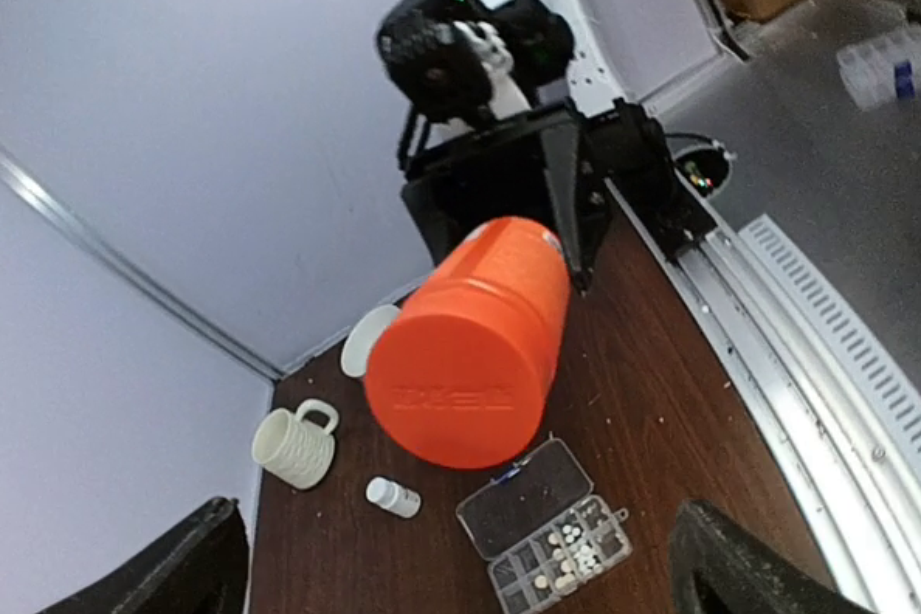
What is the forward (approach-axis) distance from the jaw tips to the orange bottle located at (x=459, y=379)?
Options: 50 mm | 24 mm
50 mm
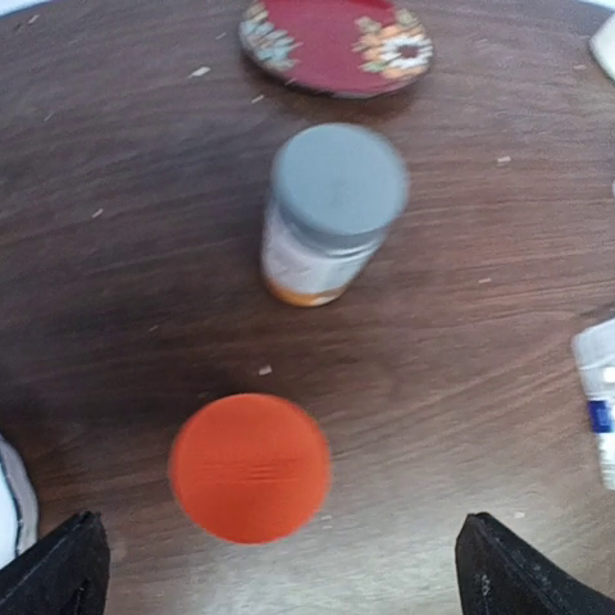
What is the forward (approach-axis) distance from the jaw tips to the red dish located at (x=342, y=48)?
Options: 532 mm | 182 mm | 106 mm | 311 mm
311 mm
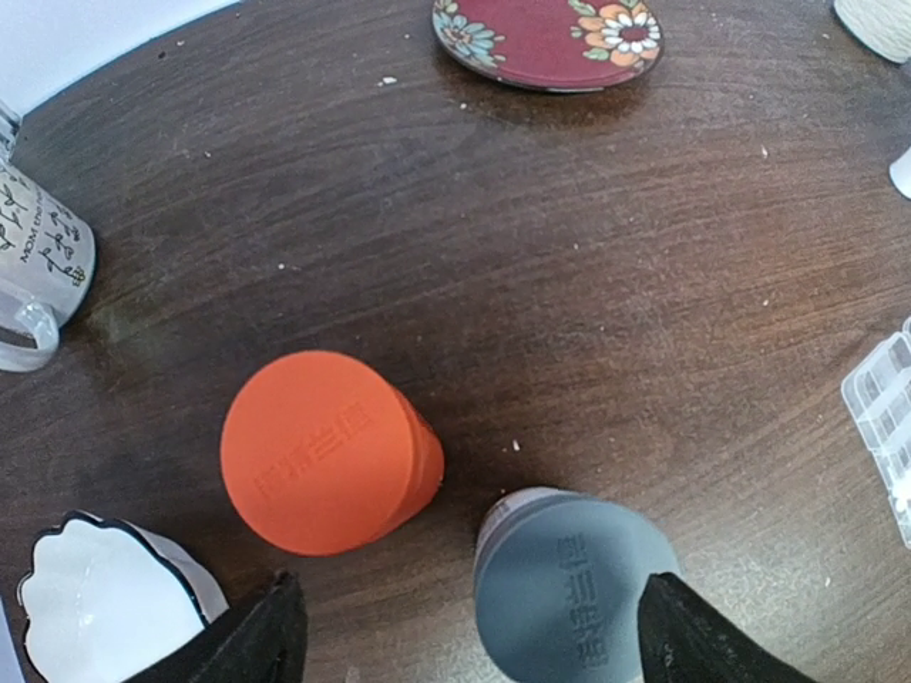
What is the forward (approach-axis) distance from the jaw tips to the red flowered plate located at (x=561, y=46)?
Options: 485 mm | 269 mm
269 mm
